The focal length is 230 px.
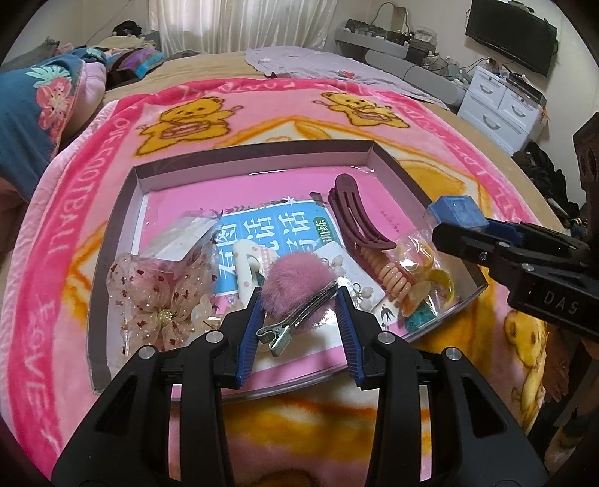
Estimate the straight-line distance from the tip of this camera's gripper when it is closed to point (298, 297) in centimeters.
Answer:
3.2

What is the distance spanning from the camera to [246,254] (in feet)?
0.512

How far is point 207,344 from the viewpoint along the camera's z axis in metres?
0.071

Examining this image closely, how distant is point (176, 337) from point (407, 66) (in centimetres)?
223.6

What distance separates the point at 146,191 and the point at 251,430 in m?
0.257

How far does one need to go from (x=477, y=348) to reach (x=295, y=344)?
0.169 metres

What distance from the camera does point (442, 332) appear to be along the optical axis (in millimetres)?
159

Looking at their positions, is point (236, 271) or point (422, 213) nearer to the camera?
point (236, 271)

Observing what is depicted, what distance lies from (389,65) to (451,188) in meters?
2.047

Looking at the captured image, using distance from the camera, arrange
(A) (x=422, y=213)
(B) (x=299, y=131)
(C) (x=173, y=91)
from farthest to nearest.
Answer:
(C) (x=173, y=91), (B) (x=299, y=131), (A) (x=422, y=213)

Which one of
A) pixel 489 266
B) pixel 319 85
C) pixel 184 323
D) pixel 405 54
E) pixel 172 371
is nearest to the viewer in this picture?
pixel 172 371

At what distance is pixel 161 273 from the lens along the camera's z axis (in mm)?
136

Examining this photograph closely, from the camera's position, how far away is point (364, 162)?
0.293 m

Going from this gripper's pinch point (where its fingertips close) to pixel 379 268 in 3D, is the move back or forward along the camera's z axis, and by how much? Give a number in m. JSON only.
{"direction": "forward", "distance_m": 0.049}

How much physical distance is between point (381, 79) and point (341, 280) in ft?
2.778

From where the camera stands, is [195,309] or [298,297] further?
[195,309]

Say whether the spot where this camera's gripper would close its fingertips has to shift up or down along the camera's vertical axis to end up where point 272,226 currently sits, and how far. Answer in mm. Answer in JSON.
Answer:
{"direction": "up", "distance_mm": 45}

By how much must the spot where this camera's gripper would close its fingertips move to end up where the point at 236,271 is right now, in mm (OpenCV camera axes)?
(-41, -13, 19)

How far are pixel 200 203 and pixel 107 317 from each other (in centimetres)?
14.6

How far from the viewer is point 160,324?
120 millimetres

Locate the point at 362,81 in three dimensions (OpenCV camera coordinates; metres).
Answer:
(0.227, -0.559, 0.657)

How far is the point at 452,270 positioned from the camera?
0.185m

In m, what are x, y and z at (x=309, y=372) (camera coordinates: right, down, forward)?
(0.007, 0.088, 0.134)

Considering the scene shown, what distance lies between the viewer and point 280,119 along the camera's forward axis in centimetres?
36.4

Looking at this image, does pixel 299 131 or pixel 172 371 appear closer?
pixel 172 371

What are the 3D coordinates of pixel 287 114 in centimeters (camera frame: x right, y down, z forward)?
(-2.1, -22.9, 38.2)

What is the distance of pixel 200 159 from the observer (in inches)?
8.97
